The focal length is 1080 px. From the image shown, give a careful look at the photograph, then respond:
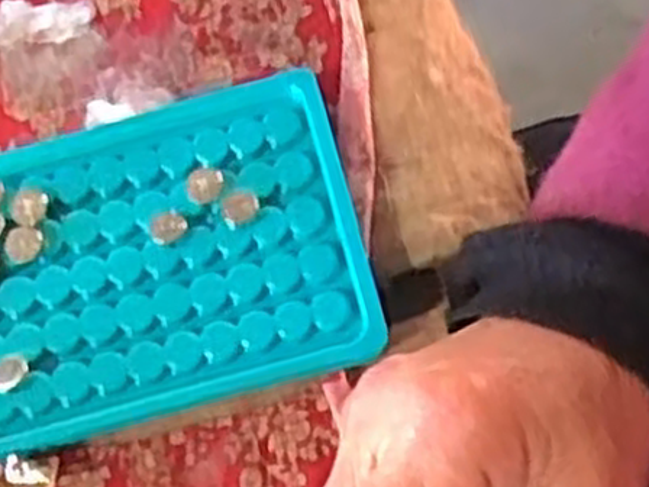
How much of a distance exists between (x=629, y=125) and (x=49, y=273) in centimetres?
18.5

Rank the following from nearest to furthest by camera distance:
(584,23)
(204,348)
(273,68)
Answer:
(204,348) < (273,68) < (584,23)

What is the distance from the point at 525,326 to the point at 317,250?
0.254ft

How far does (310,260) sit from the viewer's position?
336mm

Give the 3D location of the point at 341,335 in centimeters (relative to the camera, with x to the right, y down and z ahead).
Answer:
(0.5, 2.8, 32.9)

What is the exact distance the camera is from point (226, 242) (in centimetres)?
34.1

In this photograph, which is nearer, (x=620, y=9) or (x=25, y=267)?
(x=25, y=267)

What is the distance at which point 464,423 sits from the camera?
10.03 inches

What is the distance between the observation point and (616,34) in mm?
1141

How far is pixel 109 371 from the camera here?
334 millimetres

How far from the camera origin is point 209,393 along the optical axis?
12.91 inches

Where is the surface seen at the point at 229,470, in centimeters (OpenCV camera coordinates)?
(-2.9, 7.0, 33.6)

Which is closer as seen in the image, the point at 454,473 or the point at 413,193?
the point at 454,473

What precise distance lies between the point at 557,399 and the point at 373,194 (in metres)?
0.114

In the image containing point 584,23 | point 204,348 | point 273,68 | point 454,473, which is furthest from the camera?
point 584,23

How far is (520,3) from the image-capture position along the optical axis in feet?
3.765

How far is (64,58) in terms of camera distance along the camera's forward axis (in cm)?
38.4

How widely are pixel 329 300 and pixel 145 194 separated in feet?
0.226

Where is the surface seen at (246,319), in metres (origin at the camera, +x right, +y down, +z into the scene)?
(-0.024, 0.023, 0.333)

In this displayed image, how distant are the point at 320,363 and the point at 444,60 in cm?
11.7

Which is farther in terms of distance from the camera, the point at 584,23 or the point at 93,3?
the point at 584,23

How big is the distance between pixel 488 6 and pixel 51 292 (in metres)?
0.889

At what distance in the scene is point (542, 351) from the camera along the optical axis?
0.278m
